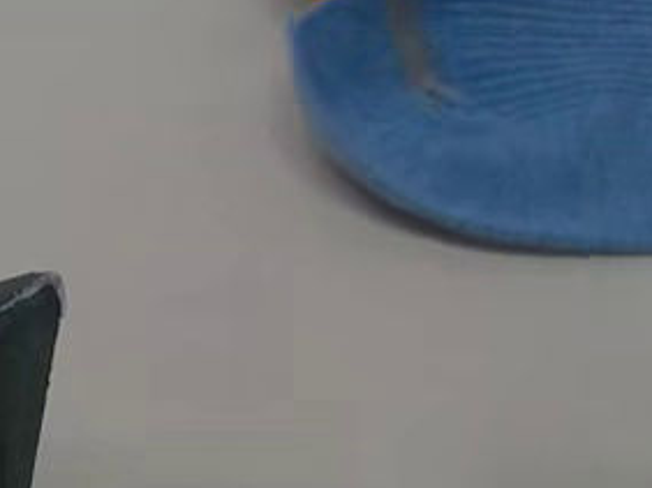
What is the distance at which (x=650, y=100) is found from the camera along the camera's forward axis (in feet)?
0.791

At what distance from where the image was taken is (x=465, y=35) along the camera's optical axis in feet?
0.770

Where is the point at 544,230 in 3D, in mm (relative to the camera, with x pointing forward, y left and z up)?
(207, -49, 3)

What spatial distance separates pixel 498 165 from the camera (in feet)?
0.725

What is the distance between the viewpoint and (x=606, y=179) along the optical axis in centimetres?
22.3

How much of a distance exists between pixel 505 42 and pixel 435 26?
0.019 metres

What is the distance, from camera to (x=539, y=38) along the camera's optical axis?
24.1 centimetres

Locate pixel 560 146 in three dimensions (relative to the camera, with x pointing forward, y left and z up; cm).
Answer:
(22.8, -5.8, 2.4)

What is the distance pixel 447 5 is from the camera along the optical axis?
233 millimetres

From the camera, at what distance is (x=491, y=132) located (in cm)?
23.0

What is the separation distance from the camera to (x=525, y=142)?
9.02 inches

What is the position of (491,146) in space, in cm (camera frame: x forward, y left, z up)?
(22.6, -4.1, 2.4)

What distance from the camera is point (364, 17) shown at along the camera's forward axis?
0.742 feet
